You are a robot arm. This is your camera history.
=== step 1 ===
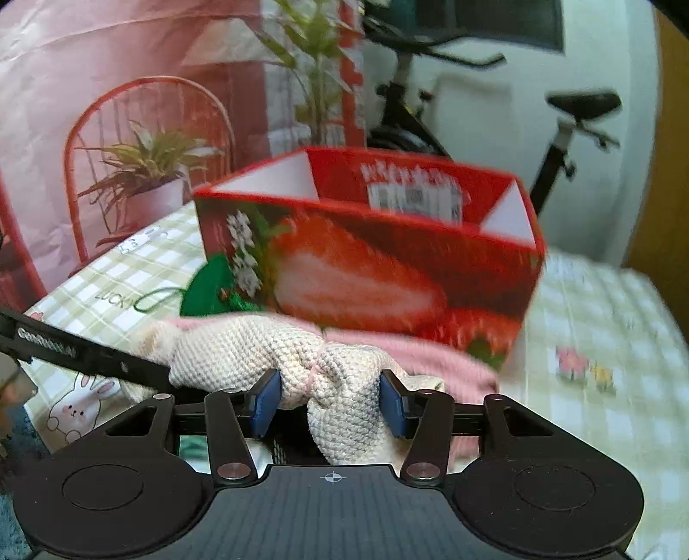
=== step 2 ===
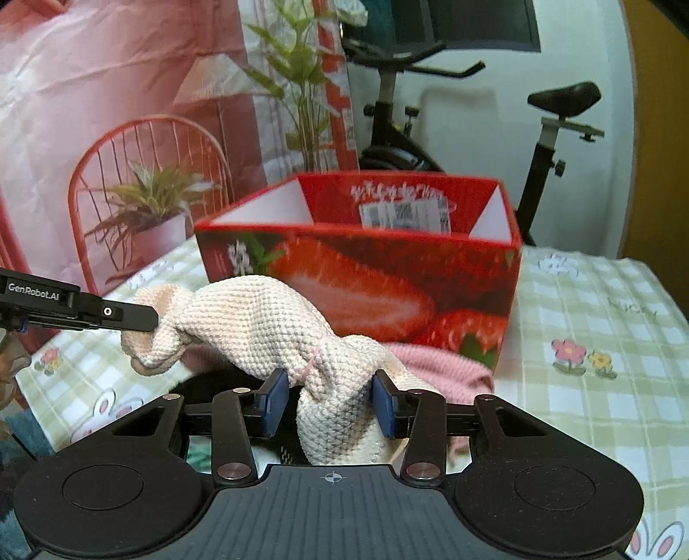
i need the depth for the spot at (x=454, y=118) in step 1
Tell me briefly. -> Depth: 1.088 m.
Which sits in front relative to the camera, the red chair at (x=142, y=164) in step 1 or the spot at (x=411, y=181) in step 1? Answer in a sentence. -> The spot at (x=411, y=181) in step 1 is closer.
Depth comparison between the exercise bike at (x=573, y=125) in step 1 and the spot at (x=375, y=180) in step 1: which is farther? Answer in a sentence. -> My answer is the exercise bike at (x=573, y=125) in step 1.
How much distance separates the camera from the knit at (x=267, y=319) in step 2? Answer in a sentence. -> I'd say 0.147 m.
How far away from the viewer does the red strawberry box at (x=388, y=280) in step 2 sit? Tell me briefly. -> Maybe 0.245 m.
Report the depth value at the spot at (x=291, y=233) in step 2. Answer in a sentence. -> It's roughly 0.261 m from the lens.
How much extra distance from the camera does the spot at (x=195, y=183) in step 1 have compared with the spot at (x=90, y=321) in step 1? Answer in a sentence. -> I'd say 0.347 m.
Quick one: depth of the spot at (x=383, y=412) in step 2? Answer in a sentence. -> Its depth is about 0.107 m.
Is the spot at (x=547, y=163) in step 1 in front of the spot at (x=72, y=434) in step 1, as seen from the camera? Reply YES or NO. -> NO
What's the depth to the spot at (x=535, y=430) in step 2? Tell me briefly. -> 0.066 m from the camera.
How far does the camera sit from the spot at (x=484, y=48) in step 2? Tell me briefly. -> Roughly 0.880 m from the viewpoint.
